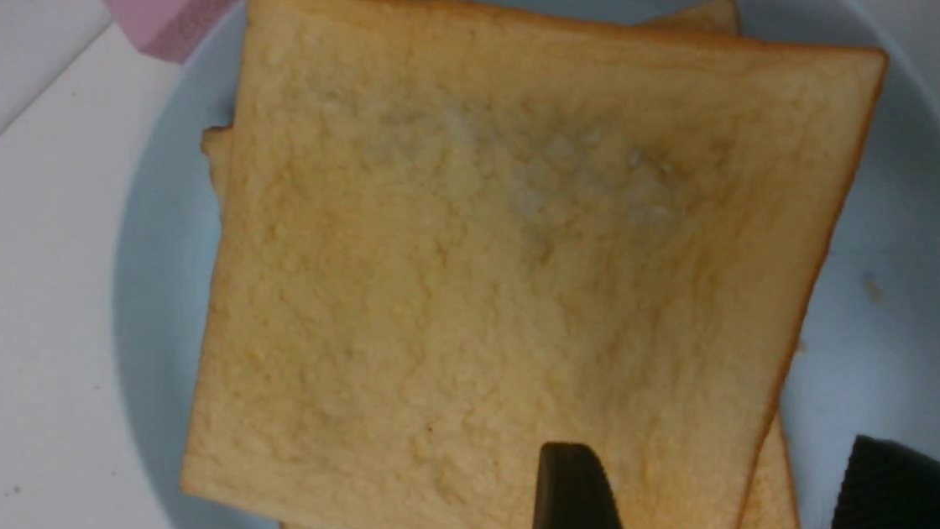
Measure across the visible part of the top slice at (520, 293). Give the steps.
True span ≈ 12.3 cm
Endpoints: (213, 272), (805, 313)
Span in the image = sqrt((805 - 213)^2 + (313 - 272)^2) = 593 px
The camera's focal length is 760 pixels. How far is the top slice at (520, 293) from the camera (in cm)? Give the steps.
Depth = focal length * true span / span in the image = 760 * 12.3 / 593 = 15.8 cm
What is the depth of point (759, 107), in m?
0.14
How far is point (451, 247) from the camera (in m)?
0.17
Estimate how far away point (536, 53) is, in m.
0.15
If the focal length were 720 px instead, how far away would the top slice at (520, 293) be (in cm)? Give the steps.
Depth = focal length * true span / span in the image = 720 * 12.3 / 593 = 14.9 cm
